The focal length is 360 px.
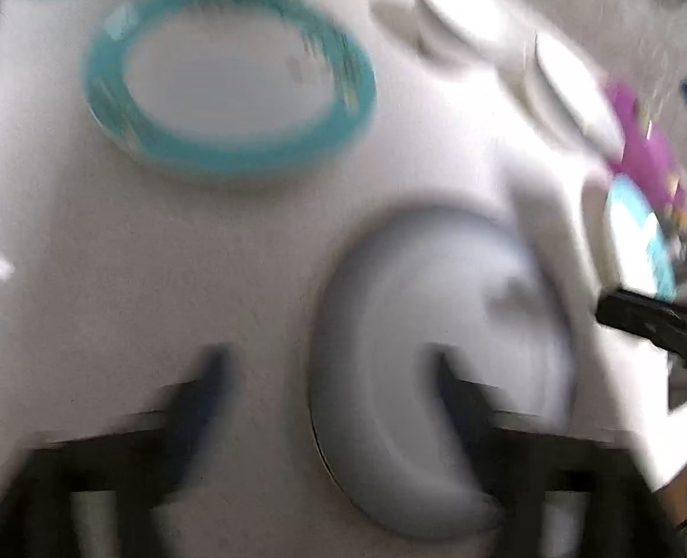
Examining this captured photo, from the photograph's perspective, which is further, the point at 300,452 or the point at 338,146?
the point at 338,146

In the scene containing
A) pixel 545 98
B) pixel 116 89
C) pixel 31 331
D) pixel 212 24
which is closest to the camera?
pixel 31 331

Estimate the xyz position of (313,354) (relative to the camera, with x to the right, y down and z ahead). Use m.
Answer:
(-0.013, 0.034, 0.161)

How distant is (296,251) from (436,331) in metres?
0.087

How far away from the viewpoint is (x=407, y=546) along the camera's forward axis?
0.490 feet

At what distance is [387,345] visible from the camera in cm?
17.7

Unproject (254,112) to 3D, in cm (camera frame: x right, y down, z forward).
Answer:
(-5.0, -9.5, 18.5)

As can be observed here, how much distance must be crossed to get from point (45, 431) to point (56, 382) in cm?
2.4

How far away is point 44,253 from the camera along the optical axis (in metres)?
0.122

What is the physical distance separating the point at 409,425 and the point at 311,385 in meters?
0.056

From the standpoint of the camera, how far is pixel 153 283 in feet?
0.464

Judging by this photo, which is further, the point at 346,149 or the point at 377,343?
the point at 346,149

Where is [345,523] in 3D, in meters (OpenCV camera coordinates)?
(0.002, 0.117, 0.143)

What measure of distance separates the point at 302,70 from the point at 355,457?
23.2cm

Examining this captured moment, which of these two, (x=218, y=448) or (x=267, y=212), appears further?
(x=267, y=212)

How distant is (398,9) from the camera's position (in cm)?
28.6

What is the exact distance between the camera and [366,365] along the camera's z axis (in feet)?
0.557

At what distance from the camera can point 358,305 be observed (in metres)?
0.177

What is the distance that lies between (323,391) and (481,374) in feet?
0.318

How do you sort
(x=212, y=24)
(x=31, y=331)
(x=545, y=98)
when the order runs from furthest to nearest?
(x=545, y=98)
(x=212, y=24)
(x=31, y=331)

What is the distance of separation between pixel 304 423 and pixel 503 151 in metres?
0.262

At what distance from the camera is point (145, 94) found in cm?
16.1

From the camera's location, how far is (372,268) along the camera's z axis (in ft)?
0.610
